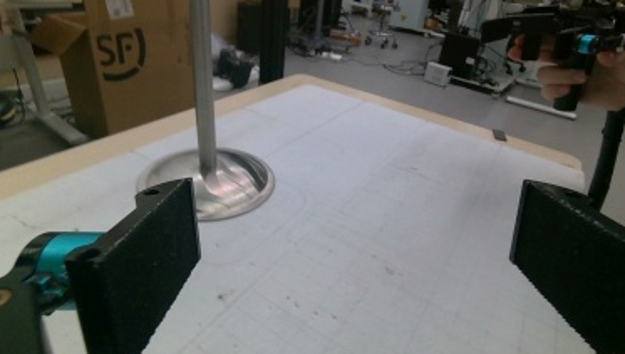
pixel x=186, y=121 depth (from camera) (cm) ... 55
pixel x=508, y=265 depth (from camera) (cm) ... 35
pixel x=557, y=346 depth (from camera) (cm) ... 28
